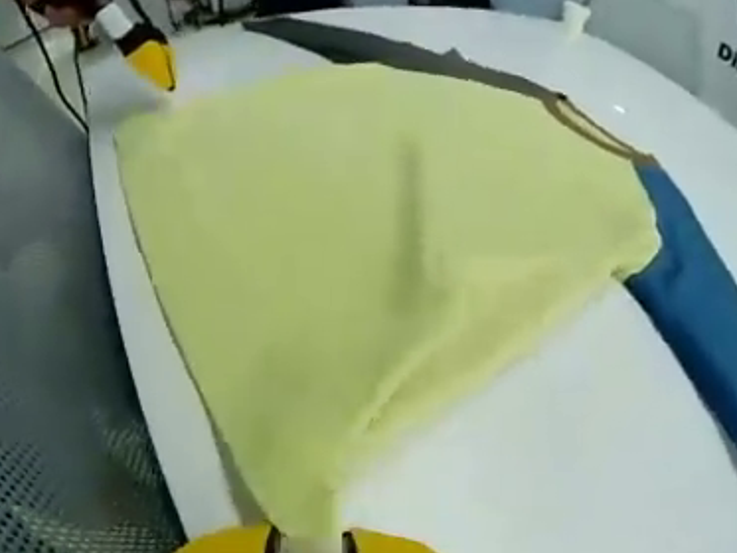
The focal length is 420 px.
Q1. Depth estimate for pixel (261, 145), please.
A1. 28.5 cm.

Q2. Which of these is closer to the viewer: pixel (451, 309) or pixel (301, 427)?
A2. Pixel (301, 427).

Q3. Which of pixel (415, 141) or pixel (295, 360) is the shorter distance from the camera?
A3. Pixel (295, 360).

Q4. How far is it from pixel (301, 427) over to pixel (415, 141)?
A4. 22.8 cm.

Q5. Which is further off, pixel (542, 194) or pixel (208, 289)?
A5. Pixel (542, 194).

